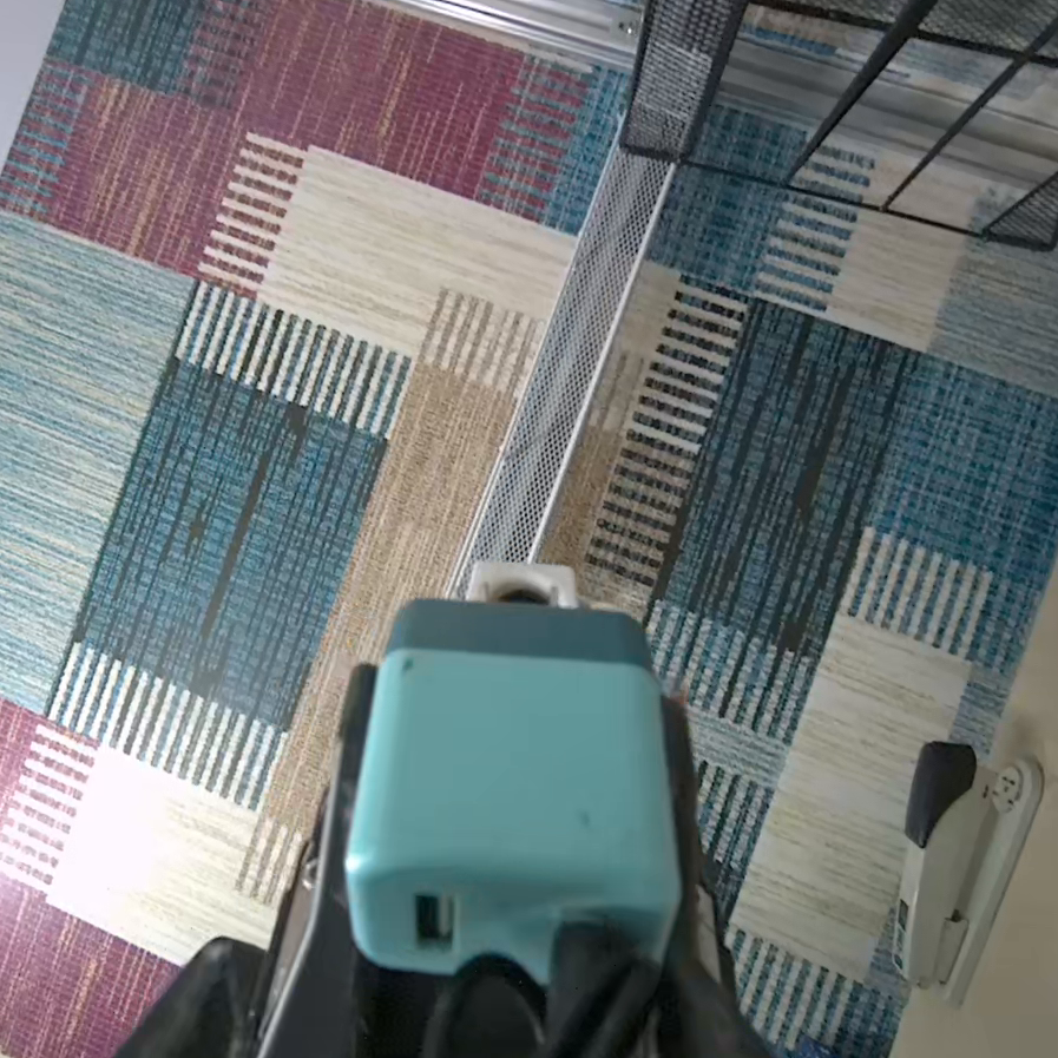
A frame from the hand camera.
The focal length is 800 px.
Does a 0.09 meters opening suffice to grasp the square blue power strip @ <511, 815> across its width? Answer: yes
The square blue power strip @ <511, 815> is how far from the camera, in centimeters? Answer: The square blue power strip @ <511, 815> sits about 9.2 centimeters away.
